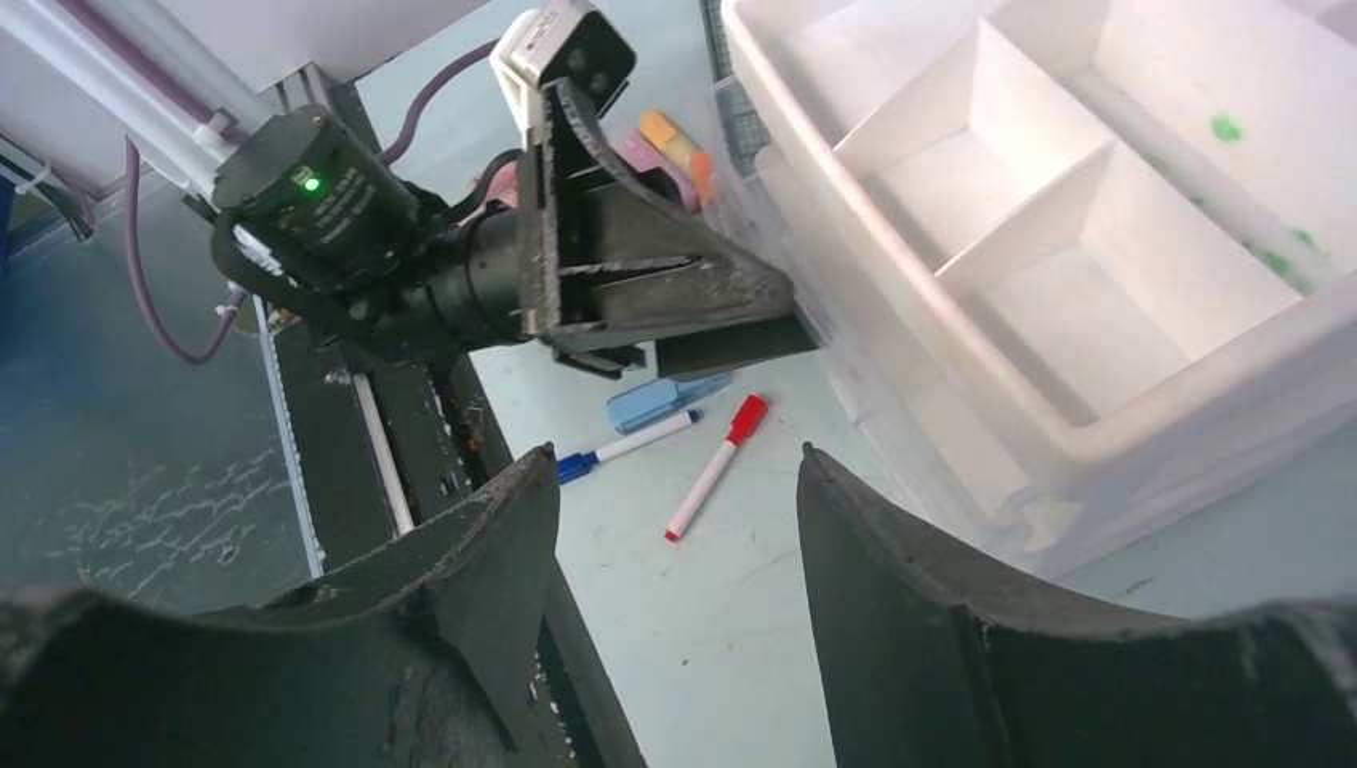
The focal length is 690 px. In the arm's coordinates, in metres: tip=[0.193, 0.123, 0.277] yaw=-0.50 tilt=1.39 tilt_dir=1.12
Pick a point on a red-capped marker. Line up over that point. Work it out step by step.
Red-capped marker: at (751, 412)
Going straight down, the gripper lands at: (801, 637)
Offset right in the image ≈ -0.020 m
Offset up in the image ≈ 0.135 m
Image right, in the arm's axes = (cos(yaw), sin(yaw)) = (cos(-0.50), sin(-0.50)) = (0.878, -0.479)
Image up, in the arm's axes = (-sin(yaw), cos(yaw)) = (0.479, 0.878)
Move = offset right · image right + offset up · image up = -0.020 · (0.878, -0.479) + 0.135 · (0.479, 0.878) = (0.047, 0.128) m
Goal = tip + move = (0.193, 0.123) + (0.047, 0.128) = (0.240, 0.251) m
Distance to move = √(0.047² + 0.128²) = 0.136 m
Lined up before the move (within 0.02 m)? 0.136 ≥ 0.02, so no
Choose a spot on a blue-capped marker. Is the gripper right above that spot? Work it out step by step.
Blue-capped marker: at (576, 464)
Going straight down, the gripper lands at: (801, 637)
Offset right in the image ≈ -0.138 m
Offset up in the image ≈ 0.113 m
Image right, in the arm's axes = (cos(yaw), sin(yaw)) = (cos(-0.50), sin(-0.50)) = (0.878, -0.479)
Image up, in the arm's axes = (-sin(yaw), cos(yaw)) = (0.479, 0.878)
Move = offset right · image right + offset up · image up = -0.138 · (0.878, -0.479) + 0.113 · (0.479, 0.878) = (-0.067, 0.165) m
Goal = tip + move = (0.193, 0.123) + (-0.067, 0.165) = (0.126, 0.288) m
Distance to move = √((-0.067)² + 0.165²) = 0.178 m
Lined up (within 0.02 m)? 0.178 ≥ 0.02, so no
